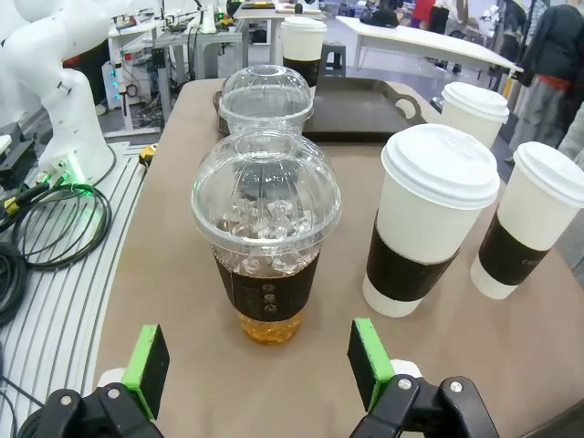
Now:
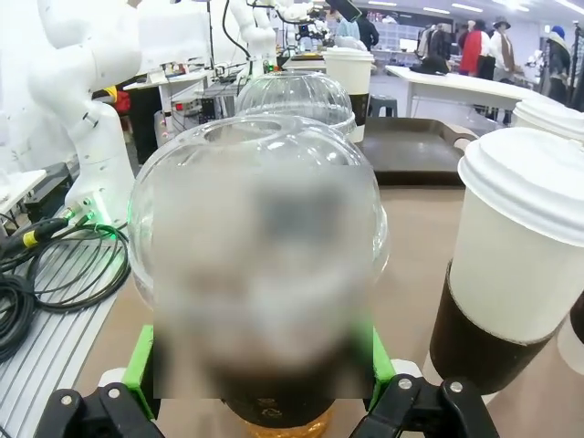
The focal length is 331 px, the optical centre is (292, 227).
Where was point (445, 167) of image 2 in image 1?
[386, 127]
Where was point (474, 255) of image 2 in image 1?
[392, 209]
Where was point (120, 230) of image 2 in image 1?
[96, 187]
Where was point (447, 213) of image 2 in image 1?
hidden
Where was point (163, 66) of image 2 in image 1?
[115, 18]
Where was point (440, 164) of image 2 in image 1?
[381, 125]
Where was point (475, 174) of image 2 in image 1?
[392, 162]
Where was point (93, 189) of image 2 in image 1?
[67, 151]
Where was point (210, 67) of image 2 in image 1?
[160, 16]
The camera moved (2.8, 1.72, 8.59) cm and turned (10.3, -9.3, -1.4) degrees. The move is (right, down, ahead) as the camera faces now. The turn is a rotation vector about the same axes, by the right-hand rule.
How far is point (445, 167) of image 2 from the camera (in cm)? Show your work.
Same point in image 1: (386, 127)
Lens distortion: too large to triangulate
Depth ≈ 50.2 cm
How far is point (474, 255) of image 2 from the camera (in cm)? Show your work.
Same point in image 1: (392, 209)
Lens distortion: too large to triangulate
Depth ≈ 13.1 cm
